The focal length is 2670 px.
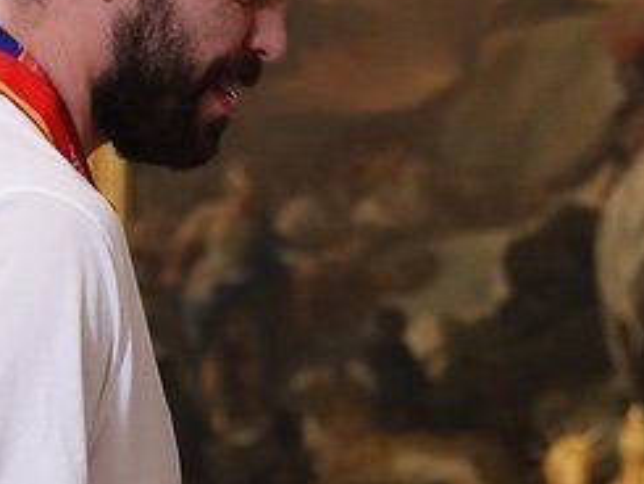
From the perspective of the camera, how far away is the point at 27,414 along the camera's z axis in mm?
2411

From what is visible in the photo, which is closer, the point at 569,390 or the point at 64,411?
the point at 64,411

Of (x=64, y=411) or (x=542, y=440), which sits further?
(x=542, y=440)

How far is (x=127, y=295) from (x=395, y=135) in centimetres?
624

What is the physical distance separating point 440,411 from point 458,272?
46cm

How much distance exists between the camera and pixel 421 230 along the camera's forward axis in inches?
342

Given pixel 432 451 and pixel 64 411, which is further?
pixel 432 451

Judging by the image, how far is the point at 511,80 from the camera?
8.74m

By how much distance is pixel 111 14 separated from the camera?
2.76 m

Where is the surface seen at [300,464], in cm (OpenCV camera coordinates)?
(-7, 72, 862)

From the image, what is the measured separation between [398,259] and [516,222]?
0.41 m

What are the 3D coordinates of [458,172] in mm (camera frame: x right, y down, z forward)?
(447, -228, 8720)

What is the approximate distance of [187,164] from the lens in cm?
286

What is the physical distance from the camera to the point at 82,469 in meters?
2.43

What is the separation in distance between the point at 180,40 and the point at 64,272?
426 millimetres

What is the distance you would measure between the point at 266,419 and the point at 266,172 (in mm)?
798

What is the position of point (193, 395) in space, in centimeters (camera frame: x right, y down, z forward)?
(-41, 50, 861)

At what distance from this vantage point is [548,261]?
8.72 m

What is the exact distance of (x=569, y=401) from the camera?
8.70 m

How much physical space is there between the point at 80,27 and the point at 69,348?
46cm

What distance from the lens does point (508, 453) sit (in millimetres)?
8672
